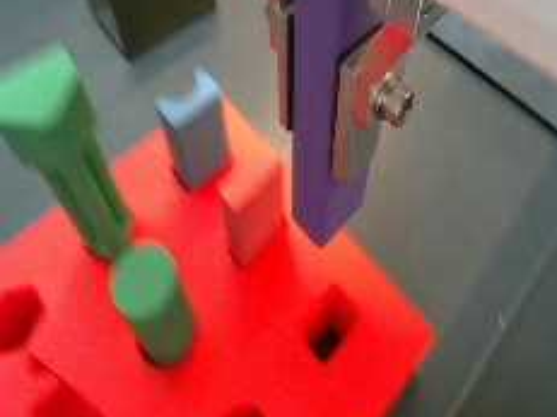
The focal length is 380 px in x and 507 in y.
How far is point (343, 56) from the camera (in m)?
0.12
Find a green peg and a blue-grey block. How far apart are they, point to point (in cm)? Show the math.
Green peg: pixel (47, 109), depth ≈ 17.2 cm
Blue-grey block: pixel (194, 124), depth ≈ 25.0 cm
Difference in the image plane ≈ 4.6 cm
Depth difference = 25.0 - 17.2 = 7.8 cm
Straight-line distance = √(difference in the image plane² + depth difference²) = √(4.6² + 7.8²) = 9.1 cm
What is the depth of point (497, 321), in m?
0.29
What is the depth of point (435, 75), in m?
0.42
